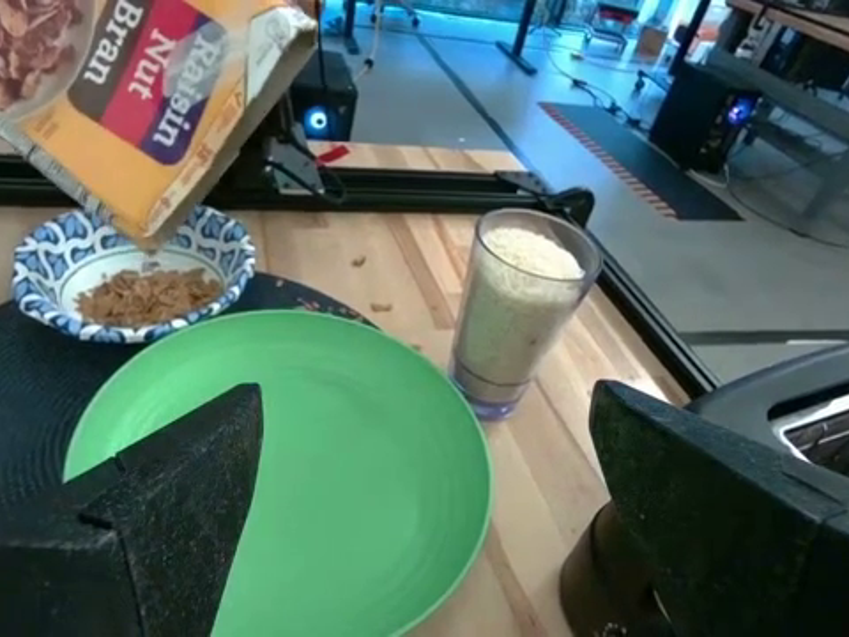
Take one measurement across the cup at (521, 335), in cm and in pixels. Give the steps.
Physical size ≈ 15.7 cm
Edge pixels: (506, 416), (544, 214)
Size in pixels = √((544 - 506)² + (416 - 214)²) = 206 px
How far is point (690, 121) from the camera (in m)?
3.274
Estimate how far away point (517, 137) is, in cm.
318.0
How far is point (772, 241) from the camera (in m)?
2.717
